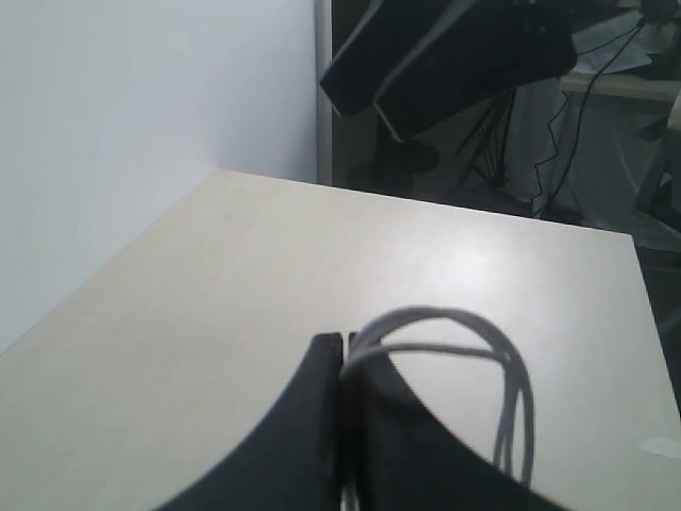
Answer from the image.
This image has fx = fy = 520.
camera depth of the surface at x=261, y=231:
786 mm
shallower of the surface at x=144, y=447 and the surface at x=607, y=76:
the surface at x=144, y=447
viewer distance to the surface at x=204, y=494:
61 mm
